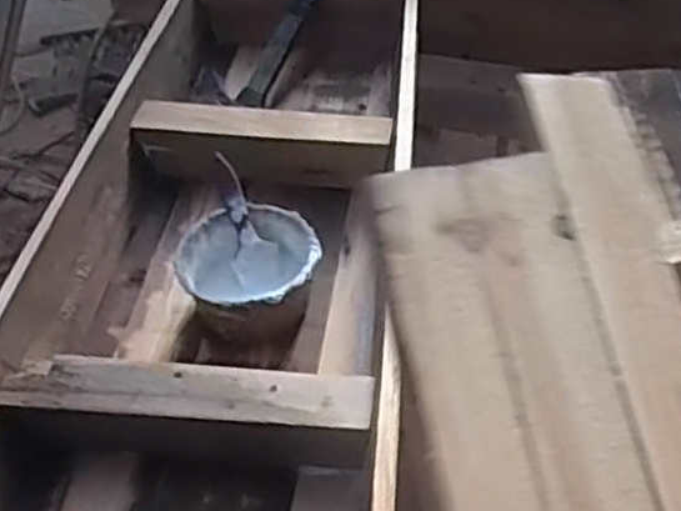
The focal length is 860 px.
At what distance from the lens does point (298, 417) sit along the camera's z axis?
0.76 meters

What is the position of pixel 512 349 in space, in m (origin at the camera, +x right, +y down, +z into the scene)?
(0.103, 0.056, 0.499)

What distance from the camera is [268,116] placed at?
1.04 metres

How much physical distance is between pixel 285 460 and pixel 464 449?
36.6 cm

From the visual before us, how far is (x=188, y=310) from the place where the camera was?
37.30 inches

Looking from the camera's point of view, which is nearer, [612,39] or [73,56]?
[612,39]

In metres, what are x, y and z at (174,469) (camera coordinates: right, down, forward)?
(-0.154, 0.203, 0.823)

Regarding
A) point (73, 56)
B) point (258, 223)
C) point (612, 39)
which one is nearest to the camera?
point (258, 223)

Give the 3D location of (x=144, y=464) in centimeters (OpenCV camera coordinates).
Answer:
(-18.2, 19.9, 82.9)

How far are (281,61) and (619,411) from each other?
77.1 centimetres

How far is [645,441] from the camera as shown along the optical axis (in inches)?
18.94

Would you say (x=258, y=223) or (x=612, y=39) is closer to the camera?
(x=258, y=223)

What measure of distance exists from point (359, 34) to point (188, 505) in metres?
0.67

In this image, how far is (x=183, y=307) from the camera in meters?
0.95

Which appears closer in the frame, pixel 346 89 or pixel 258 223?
pixel 258 223

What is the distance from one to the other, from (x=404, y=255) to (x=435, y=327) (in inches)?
1.92

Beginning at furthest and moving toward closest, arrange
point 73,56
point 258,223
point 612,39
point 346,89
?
point 73,56 → point 612,39 → point 346,89 → point 258,223

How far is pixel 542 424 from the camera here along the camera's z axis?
18.83 inches

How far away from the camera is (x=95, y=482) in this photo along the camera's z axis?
0.82 m

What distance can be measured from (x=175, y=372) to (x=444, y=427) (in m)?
0.39

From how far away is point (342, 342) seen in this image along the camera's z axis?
91.5 centimetres

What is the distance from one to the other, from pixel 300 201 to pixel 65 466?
390 millimetres

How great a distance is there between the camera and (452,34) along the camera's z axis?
1.52 m
